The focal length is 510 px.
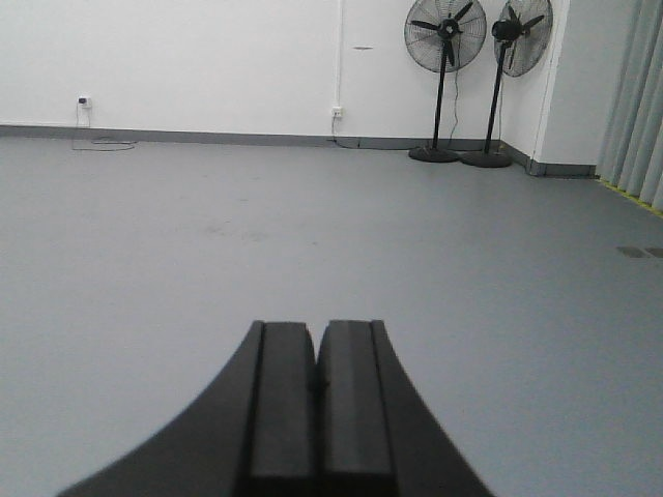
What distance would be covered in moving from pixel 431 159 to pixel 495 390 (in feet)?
8.572

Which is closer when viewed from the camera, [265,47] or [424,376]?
[424,376]

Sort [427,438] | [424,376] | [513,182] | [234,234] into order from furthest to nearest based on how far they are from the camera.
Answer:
[513,182] → [234,234] → [424,376] → [427,438]

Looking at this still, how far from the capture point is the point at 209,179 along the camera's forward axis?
3.296m

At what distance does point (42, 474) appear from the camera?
1.162 meters

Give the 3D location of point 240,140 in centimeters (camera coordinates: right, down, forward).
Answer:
(-66.2, -70.2, 422.8)

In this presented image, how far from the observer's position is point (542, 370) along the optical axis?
1578 mm

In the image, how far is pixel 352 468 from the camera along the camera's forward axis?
0.289 feet

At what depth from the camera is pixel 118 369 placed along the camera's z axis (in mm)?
1507

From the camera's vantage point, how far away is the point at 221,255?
224.8 cm

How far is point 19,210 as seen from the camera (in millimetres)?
2698

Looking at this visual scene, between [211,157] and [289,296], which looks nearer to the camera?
[289,296]

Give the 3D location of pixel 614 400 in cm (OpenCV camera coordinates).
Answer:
(82.6, 49.3, 146.1)

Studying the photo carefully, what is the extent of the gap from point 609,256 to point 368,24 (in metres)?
2.466

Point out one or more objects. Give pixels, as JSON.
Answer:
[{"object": "cable", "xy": [104, 150]}]

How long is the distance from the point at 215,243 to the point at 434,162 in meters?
2.090

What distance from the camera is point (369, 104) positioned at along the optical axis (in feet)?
13.531

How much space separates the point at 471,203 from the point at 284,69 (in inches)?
75.22
